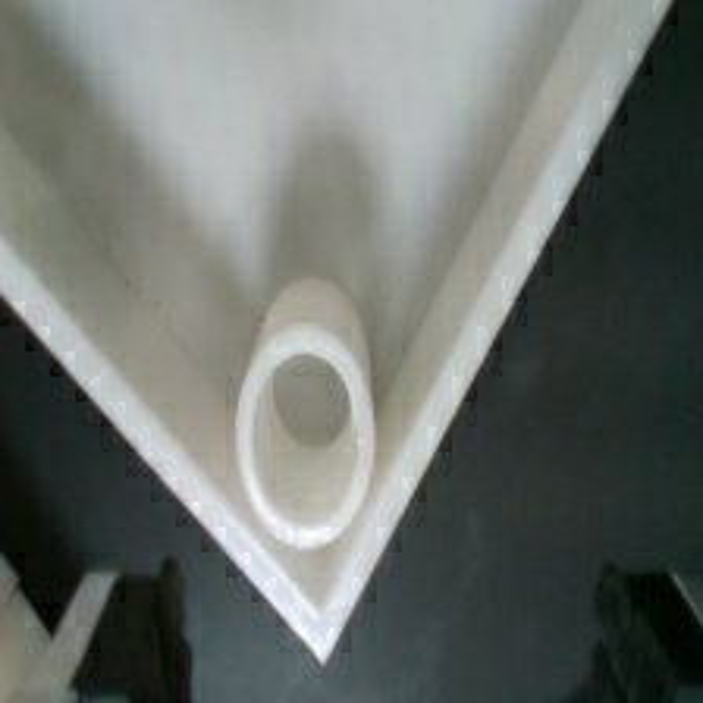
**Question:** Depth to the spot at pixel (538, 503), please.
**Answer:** It's about 15.5 cm away.

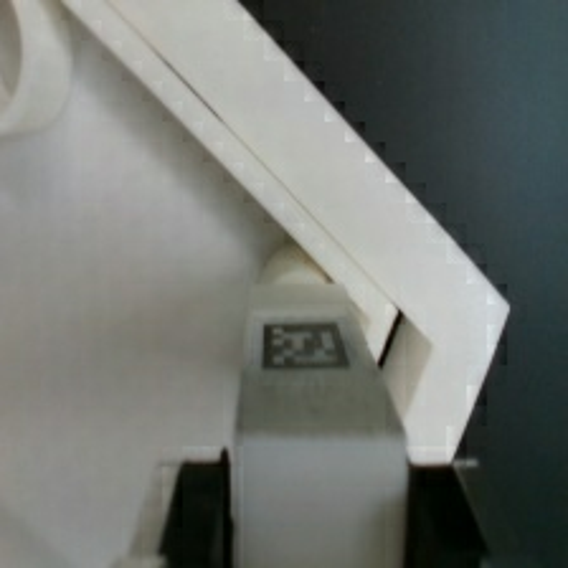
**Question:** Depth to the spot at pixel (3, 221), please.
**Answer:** It's about 15.5 cm away.

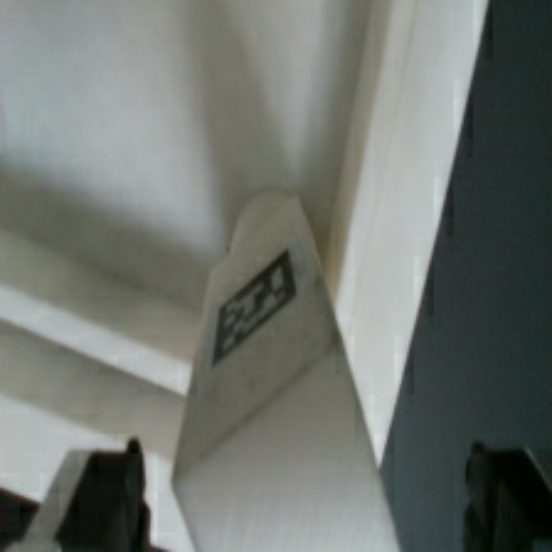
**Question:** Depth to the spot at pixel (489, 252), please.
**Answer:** It's about 15.7 cm away.

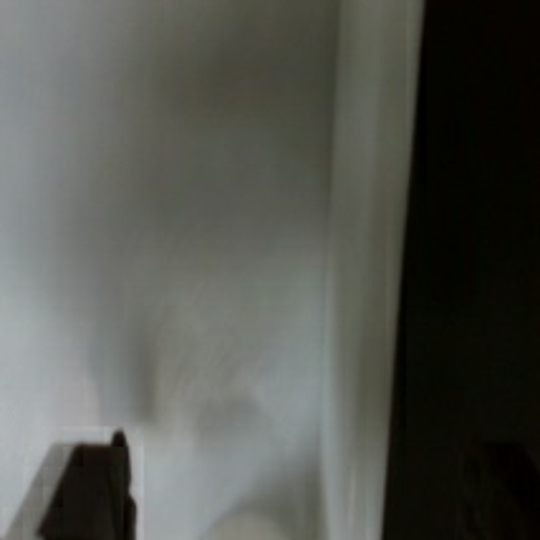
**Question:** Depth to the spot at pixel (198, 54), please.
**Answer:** It's about 8.7 cm away.

